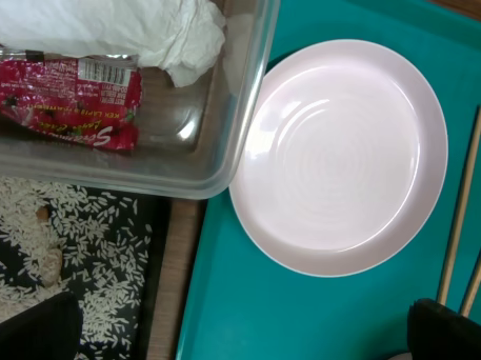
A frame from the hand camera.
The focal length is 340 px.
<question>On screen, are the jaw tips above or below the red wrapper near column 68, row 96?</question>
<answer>In the photo, the jaw tips are below the red wrapper near column 68, row 96.</answer>
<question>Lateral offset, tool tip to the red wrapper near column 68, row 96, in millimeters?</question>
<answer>Roughly 117 millimeters to the left.</answer>
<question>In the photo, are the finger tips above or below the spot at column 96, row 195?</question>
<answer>The finger tips appear below the spot at column 96, row 195 in the photo.</answer>
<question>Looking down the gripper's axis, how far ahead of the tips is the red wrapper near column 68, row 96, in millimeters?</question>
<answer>158 millimeters along the approach axis.</answer>
